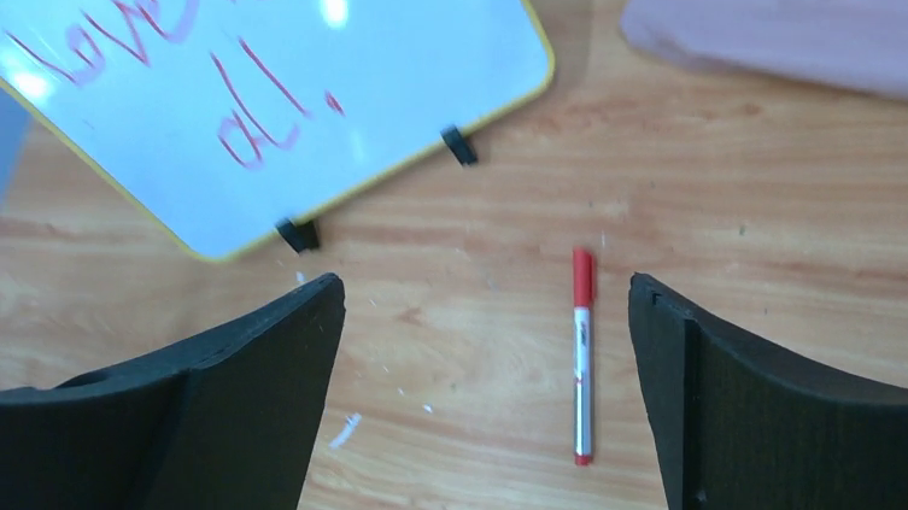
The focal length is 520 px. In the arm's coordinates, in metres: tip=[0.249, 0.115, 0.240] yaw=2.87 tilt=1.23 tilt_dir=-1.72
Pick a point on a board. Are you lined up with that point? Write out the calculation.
Board: pixel (250, 66)
Going straight down, the gripper lands at: (607, 354)
Gap right in the picture ≈ -0.217 m
Gap up in the picture ≈ 0.191 m
Picture right, in the arm's axes = (cos(yaw), sin(yaw)) = (cos(2.87), sin(2.87)) = (-0.963, 0.268)
Picture up, in the arm's axes = (-sin(yaw), cos(yaw)) = (-0.268, -0.963)
Move = gap right × picture right + gap up × picture up = -0.217 × (-0.963, 0.268) + 0.191 × (-0.268, -0.963) = (0.158, -0.242) m
New position = tip + move = (0.249, 0.115) + (0.158, -0.242) = (0.407, -0.127) m
Distance to move = √(0.158² + (-0.242)²) = 0.289 m
Lined up (within 0.02 m)? 0.289 ≥ 0.02, so no
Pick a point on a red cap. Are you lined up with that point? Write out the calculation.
Red cap: pixel (580, 256)
Going straight down, the gripper lands at: (607, 354)
Gap right in the picture ≈ -0.013 m
Gap up in the picture ≈ 0.066 m
Picture right, in the arm's axes = (cos(yaw), sin(yaw)) = (cos(2.87), sin(2.87)) = (-0.963, 0.268)
Picture up, in the arm's axes = (-sin(yaw), cos(yaw)) = (-0.268, -0.963)
Move = gap right × picture right + gap up × picture up = -0.013 × (-0.963, 0.268) + 0.066 × (-0.268, -0.963) = (-0.005, -0.067) m
New position = tip + move = (0.249, 0.115) + (-0.005, -0.067) = (0.244, 0.048) m
Distance to move = √((-0.005)² + (-0.067)²) = 0.067 m
Lined up (within 0.02 m)? 0.067 ≥ 0.02, so no
